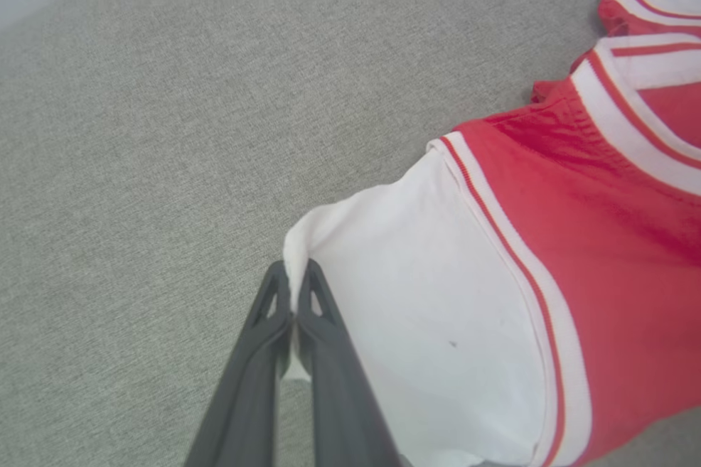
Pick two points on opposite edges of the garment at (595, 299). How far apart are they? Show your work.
True size ≈ 14.8 cm
Endpoints: (488, 117), (665, 417)
Apparent size = sqrt((665 - 488)^2 + (417 - 117)^2) = 348 px
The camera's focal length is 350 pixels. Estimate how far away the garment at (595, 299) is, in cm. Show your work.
Distance from the camera = focal length * true size / apparent size = 350 * 14.8 / 348 = 14.9 cm
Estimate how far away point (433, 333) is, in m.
0.137
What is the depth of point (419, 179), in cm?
15.7
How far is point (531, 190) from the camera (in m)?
0.154
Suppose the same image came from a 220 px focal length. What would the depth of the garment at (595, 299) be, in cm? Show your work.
Distance from the camera = focal length * true size / apparent size = 220 * 14.8 / 348 = 9.4 cm
